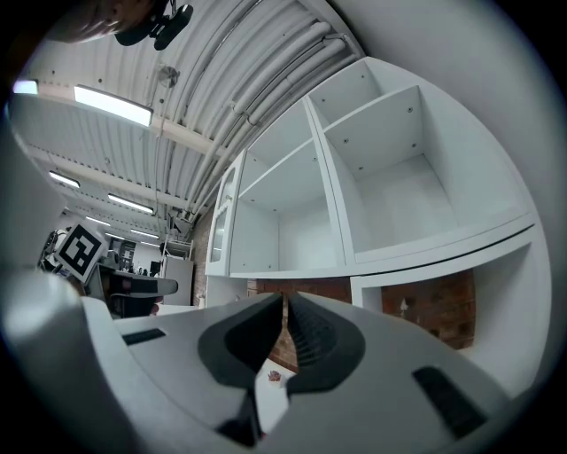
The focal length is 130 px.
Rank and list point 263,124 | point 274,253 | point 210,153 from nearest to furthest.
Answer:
point 274,253 < point 263,124 < point 210,153

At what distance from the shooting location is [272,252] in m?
0.62

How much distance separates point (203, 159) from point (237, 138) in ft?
3.67

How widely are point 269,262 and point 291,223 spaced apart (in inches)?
8.17

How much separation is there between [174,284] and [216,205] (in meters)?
0.68

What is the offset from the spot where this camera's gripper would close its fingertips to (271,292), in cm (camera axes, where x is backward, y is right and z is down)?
(-60.1, -7.2, 31.8)

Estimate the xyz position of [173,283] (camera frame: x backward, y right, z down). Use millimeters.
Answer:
(-162, -174, 89)

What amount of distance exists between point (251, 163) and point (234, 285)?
2.268 ft

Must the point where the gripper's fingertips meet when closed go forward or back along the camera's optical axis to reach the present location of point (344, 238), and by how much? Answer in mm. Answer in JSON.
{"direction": "forward", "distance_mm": 91}

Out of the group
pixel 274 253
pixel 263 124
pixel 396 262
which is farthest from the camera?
pixel 263 124

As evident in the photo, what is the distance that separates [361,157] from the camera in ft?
1.14

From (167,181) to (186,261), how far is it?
174.3 cm

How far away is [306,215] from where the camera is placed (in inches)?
22.90

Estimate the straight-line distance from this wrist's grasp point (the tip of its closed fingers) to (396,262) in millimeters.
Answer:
149

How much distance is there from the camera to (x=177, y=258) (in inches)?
86.98

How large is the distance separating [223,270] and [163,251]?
10.329 ft

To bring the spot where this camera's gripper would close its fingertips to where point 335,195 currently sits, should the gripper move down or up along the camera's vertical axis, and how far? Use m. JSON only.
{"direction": "up", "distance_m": 0.108}

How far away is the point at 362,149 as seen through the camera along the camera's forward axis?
0.32m

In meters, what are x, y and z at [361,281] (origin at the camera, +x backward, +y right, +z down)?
(-0.163, 0.106, 0.077)

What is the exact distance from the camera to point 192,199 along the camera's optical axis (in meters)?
2.27

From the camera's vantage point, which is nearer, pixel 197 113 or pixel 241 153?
pixel 241 153

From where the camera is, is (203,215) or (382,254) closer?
(382,254)

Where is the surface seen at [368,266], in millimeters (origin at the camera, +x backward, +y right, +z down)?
(-161, 113, 55)

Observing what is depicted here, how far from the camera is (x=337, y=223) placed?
212mm

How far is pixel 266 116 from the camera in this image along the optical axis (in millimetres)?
1045

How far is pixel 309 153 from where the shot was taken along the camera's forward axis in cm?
35.1

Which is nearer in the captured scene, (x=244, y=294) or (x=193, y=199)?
(x=244, y=294)
